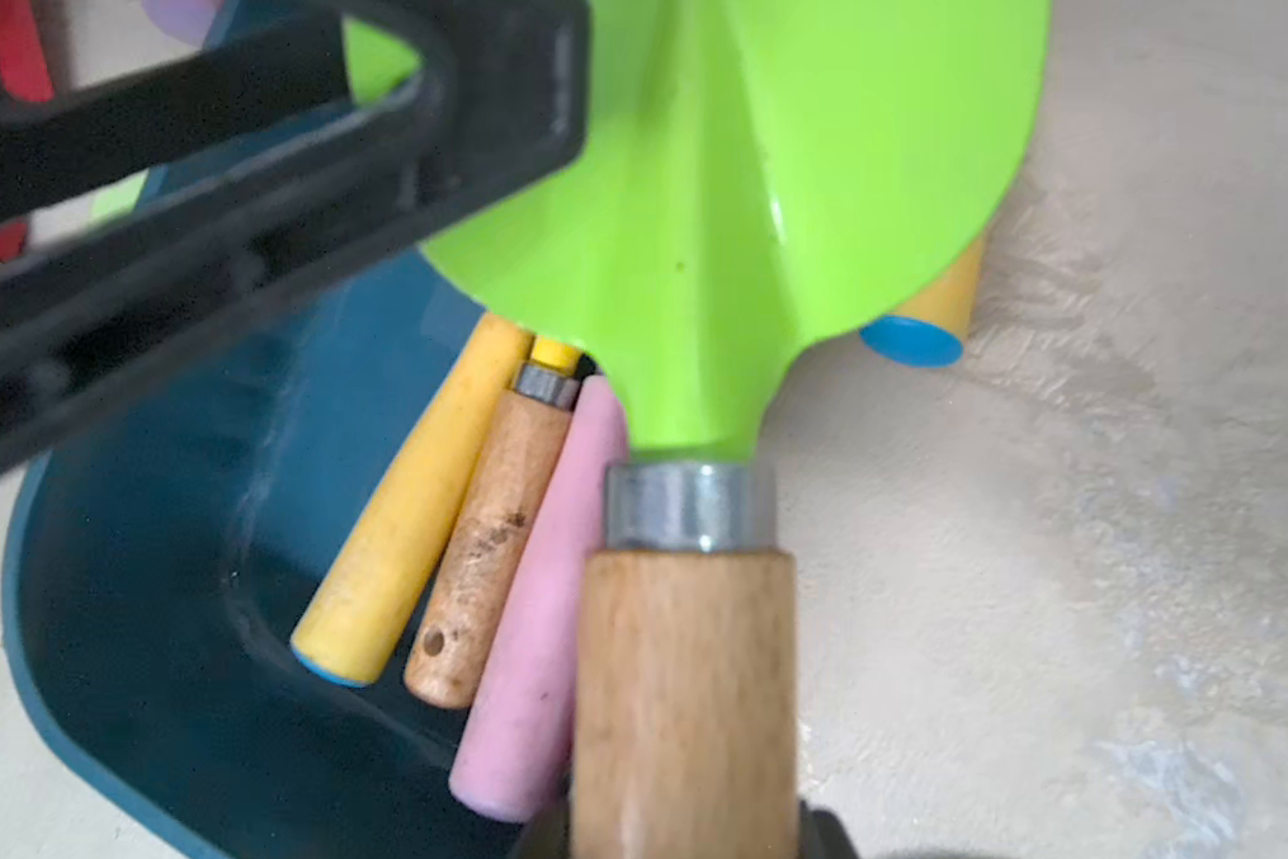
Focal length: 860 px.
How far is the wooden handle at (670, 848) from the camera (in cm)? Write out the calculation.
Actual size ≈ 2.2 cm
Edges: (571, 848), (797, 849)
Size in the image = √((797 − 571)² + (849 − 848)²) = 226 px
Depth = focal length × actual size / size in the image = 860 × 2.2 / 226 = 8.4 cm
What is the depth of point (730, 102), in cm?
9.4
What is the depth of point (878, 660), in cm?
22.3
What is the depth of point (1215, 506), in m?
0.211
